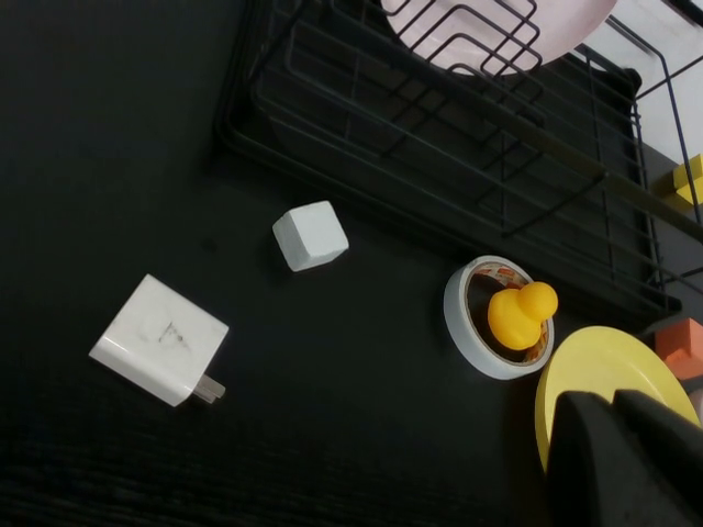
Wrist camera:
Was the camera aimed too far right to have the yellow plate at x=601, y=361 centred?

no

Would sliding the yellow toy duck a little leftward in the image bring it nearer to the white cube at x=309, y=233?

yes

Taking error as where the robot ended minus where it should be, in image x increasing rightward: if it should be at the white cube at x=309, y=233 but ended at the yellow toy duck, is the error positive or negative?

positive

